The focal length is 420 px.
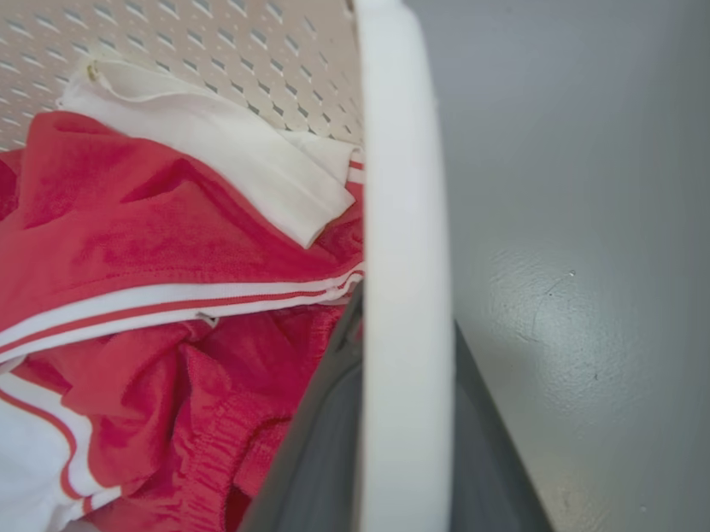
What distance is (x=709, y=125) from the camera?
170 mm

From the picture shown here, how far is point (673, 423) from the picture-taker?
168mm

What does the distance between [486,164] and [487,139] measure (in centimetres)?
1.2

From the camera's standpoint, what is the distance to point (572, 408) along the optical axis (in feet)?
0.590

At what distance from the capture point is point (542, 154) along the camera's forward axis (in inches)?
7.46

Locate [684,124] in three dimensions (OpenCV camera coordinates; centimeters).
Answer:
(14.7, -6.3, 17.3)

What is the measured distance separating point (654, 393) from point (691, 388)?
14 millimetres

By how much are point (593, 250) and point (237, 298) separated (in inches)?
6.04

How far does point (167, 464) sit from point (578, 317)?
0.184 m

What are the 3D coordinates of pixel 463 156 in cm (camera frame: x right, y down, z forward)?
(5.3, -5.3, 19.8)

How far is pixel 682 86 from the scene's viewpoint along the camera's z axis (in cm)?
17.4

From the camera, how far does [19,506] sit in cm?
18.0

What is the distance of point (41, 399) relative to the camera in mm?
185

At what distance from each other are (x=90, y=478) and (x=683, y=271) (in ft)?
0.855

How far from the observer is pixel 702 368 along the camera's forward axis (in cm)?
16.5

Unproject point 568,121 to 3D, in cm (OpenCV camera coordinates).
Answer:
(10.0, -6.8, 18.7)

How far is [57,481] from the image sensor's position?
0.179m

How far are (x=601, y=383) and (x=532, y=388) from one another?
0.029 meters
